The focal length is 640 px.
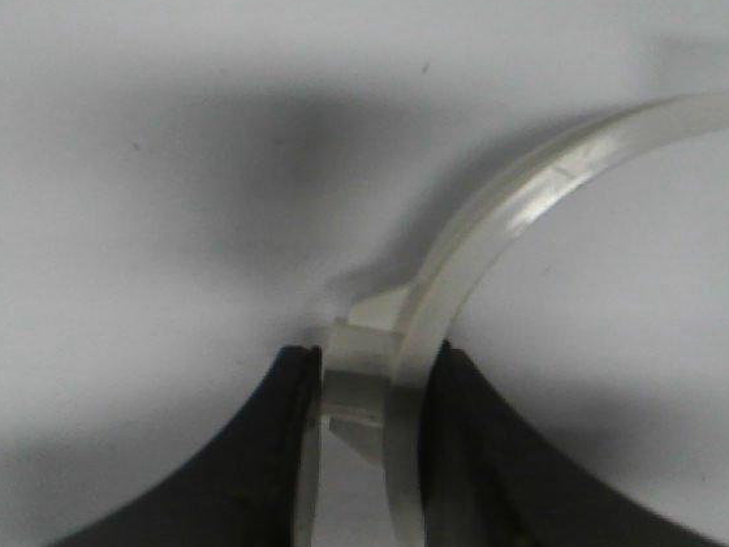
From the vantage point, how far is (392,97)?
133mm

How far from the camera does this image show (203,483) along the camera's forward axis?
0.075 meters

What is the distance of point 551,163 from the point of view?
0.111 meters

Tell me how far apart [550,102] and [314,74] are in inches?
2.05

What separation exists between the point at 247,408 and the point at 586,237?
3.48 inches

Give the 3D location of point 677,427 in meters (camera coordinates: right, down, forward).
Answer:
(0.075, 0.037, 0.156)

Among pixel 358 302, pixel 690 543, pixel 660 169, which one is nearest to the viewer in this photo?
pixel 690 543

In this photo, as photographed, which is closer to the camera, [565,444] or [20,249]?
[20,249]

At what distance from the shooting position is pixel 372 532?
0.475 ft

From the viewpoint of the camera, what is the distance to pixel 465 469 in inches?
3.33

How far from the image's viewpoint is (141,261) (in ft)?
0.419

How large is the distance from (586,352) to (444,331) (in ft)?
0.167

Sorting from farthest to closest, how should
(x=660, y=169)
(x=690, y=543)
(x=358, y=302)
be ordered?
(x=660, y=169) > (x=358, y=302) > (x=690, y=543)

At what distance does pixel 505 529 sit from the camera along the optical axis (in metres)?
0.067

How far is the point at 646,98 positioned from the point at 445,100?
0.047 meters

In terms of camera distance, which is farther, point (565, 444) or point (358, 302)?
point (565, 444)

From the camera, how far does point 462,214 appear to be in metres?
0.125

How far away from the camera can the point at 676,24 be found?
14.2cm

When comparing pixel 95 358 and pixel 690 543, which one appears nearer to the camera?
pixel 690 543

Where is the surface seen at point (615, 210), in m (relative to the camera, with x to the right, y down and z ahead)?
(0.057, -0.014, 0.146)

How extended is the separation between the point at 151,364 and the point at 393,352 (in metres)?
0.050

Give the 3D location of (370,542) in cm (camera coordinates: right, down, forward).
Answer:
(0.1, 5.9, 14.5)

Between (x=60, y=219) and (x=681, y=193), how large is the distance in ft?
0.442
